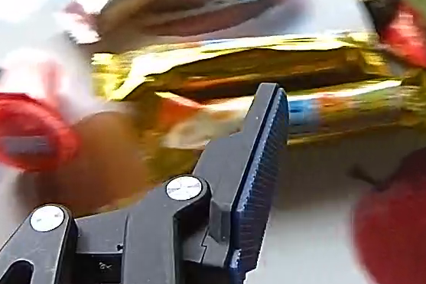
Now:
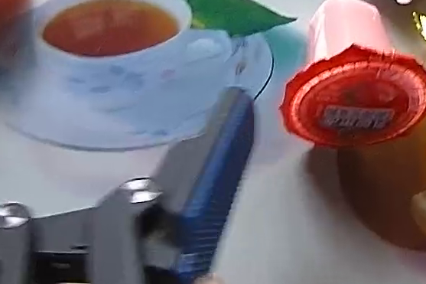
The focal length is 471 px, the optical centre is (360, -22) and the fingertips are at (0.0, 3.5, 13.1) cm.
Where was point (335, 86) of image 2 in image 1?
out of view
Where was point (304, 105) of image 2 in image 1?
out of view
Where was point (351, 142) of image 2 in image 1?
[41, 165]
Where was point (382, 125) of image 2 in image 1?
[49, 150]
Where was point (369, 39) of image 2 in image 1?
[17, 82]
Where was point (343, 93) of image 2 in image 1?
out of view
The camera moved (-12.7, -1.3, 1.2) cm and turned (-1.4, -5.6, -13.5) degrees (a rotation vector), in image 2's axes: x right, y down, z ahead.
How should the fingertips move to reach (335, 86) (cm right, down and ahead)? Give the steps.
Match in image 1: out of view, so can't triangulate
Depth by eye ≈ 13.3 cm
Right of the camera = (x - centre x) * depth / focal length = (335 - 360) * 13.3 / 471 = -0.7 cm
Down from the camera = (y - centre y) * depth / focal length = (86 - (-22)) * 13.3 / 471 = 3.0 cm
Offset = (right, down, depth) - fingertips = (-0.7, 3.0, 13.3) - (0.0, 3.5, 13.1) = (-0.7, -0.5, 0.2) cm
Between the fingers? yes
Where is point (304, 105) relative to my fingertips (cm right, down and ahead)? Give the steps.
Match in image 1: out of view, so can't triangulate
Depth by eye ≈ 13.6 cm
Right of the camera = (x - centre x) * depth / focal length = (304 - 360) * 13.6 / 471 = -1.6 cm
Down from the camera = (y - centre y) * depth / focal length = (105 - (-22)) * 13.6 / 471 = 3.7 cm
Offset = (right, down, depth) - fingertips = (-1.6, 3.7, 13.6) - (0.0, 3.5, 13.1) = (-1.6, 0.2, 0.5) cm
Between the fingers? yes
